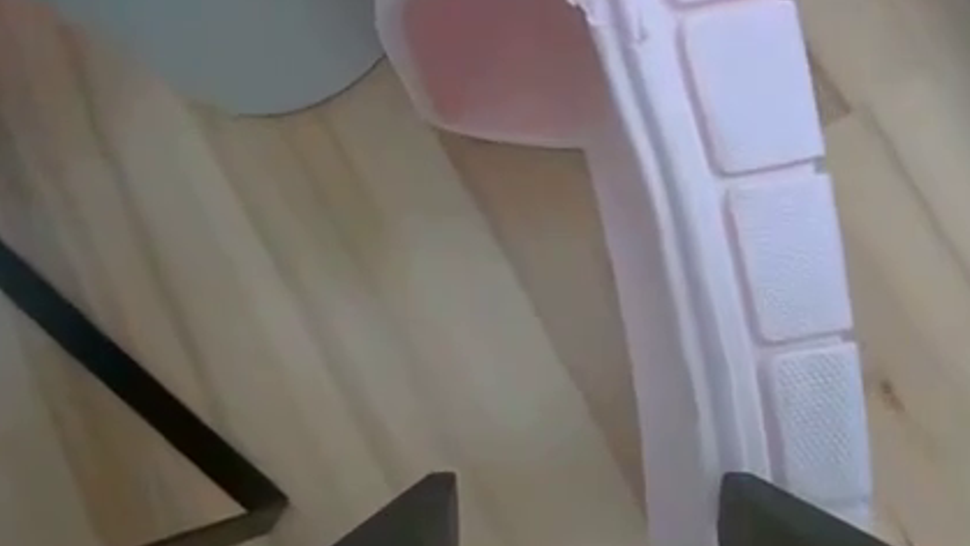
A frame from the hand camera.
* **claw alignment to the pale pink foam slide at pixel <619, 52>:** Right by 2 millimetres, up by 61 millimetres.
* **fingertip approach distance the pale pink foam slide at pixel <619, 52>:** 21 millimetres.
